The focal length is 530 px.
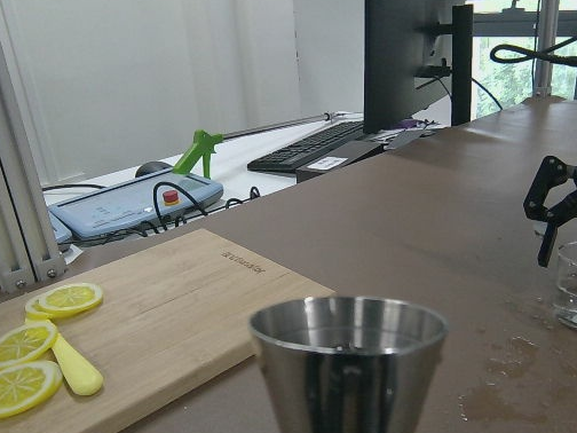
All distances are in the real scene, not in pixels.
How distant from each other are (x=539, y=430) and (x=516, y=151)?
671 millimetres

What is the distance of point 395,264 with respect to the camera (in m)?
0.575

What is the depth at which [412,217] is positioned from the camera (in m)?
0.691

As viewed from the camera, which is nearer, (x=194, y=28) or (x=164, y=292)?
(x=164, y=292)

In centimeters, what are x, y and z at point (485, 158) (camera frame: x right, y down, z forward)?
(33.3, -9.7, 89.3)

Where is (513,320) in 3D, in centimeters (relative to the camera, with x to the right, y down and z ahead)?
(19.8, 9.1, 46.1)

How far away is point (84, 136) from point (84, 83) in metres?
0.249

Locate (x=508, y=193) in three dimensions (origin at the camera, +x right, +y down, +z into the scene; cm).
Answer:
(30.9, -3.3, 74.0)

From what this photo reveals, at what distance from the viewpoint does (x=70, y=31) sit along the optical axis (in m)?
2.438

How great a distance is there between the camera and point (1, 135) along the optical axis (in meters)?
0.540

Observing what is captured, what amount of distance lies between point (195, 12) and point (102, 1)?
0.444 meters

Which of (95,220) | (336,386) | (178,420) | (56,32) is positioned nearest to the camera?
(336,386)

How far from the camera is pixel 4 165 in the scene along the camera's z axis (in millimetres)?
547

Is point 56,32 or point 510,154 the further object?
point 56,32

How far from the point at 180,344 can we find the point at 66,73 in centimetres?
235.0

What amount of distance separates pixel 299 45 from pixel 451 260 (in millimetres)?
2016

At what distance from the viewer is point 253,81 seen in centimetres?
265.3

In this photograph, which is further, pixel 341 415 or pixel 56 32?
pixel 56 32

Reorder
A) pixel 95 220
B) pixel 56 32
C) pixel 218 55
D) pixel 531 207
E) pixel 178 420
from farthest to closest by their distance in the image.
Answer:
pixel 218 55, pixel 56 32, pixel 95 220, pixel 531 207, pixel 178 420

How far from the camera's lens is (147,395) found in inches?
15.22

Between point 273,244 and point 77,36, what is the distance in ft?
7.263

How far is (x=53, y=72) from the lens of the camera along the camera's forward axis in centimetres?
242.7

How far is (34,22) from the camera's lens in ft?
7.660
